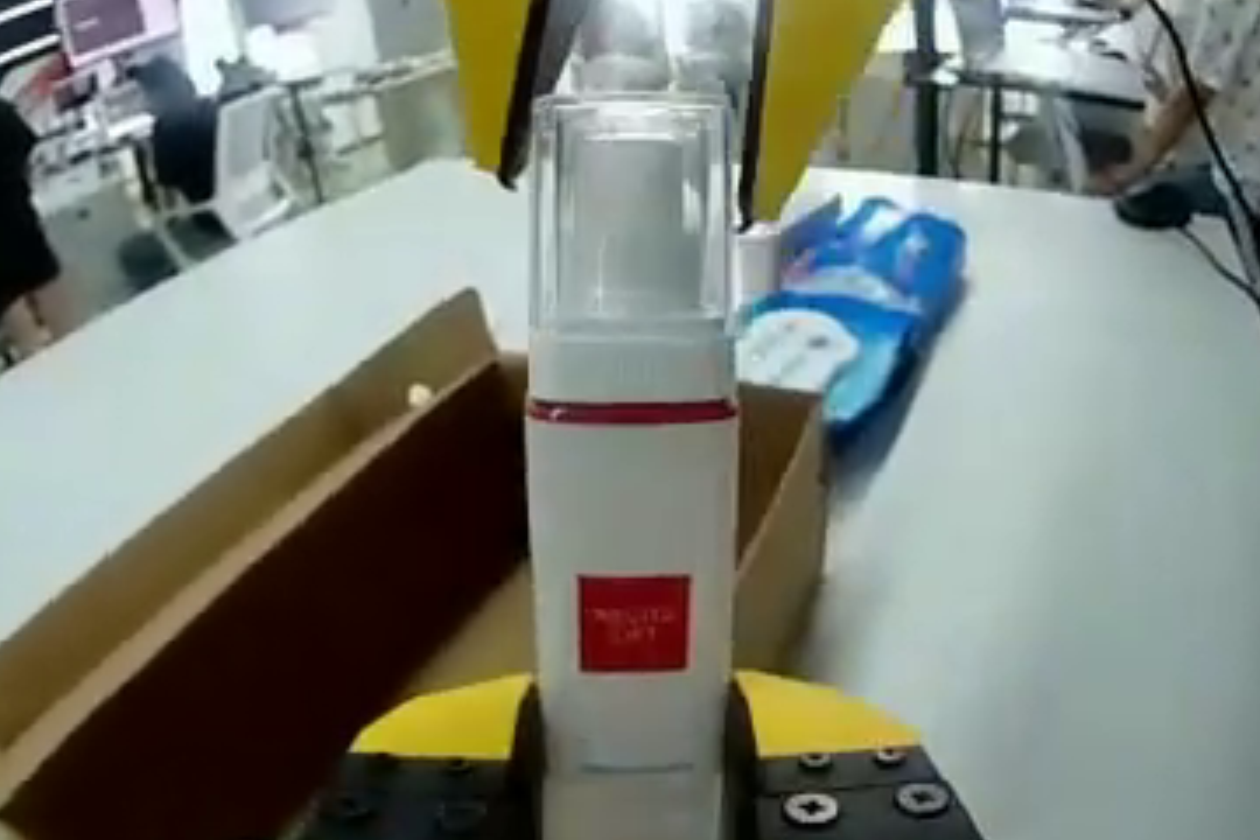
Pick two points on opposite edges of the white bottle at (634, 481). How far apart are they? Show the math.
Actual span ≈ 2.9 cm
Edge pixels: (530, 481), (736, 481)
Apparent span = 736 − 530 = 206 px
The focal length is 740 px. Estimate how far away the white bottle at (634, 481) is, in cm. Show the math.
Distance from the camera = focal length × actual span ÷ apparent span = 740 × 2.9 ÷ 206 = 10.4 cm
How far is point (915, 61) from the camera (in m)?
0.977
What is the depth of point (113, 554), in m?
0.297
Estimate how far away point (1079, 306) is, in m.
0.483
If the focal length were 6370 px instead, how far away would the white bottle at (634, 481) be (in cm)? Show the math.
Distance from the camera = focal length × actual span ÷ apparent span = 6370 × 2.9 ÷ 206 = 89.7 cm
